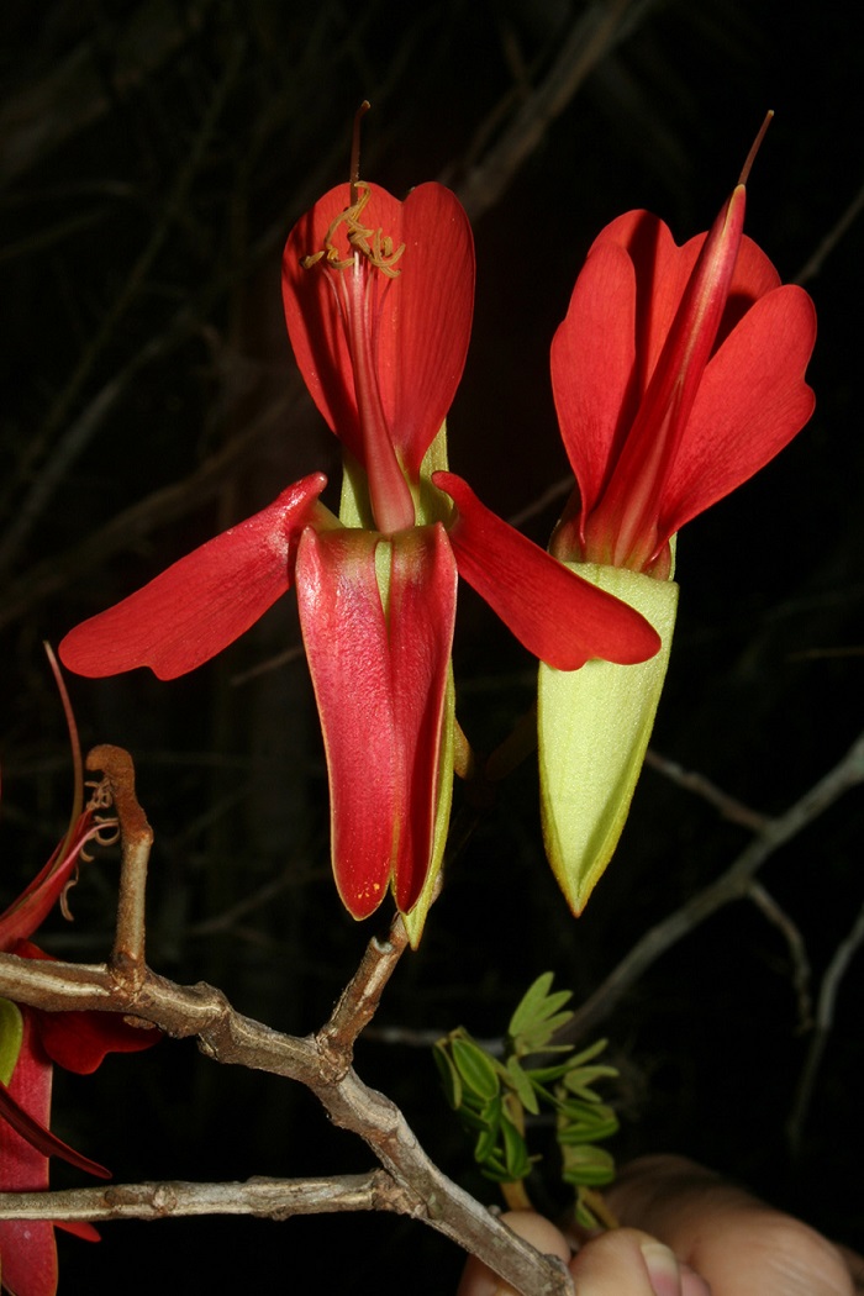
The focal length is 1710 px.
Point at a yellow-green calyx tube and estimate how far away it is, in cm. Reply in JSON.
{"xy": [598, 736], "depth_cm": 16.8}
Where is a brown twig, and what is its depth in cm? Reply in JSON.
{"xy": [128, 863], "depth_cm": 15.2}
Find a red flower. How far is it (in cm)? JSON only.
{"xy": [375, 542], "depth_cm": 17.4}
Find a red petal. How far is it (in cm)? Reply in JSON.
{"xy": [378, 700], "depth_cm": 16.2}
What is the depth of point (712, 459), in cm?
17.8
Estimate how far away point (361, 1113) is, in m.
0.17
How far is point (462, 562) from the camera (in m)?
0.17
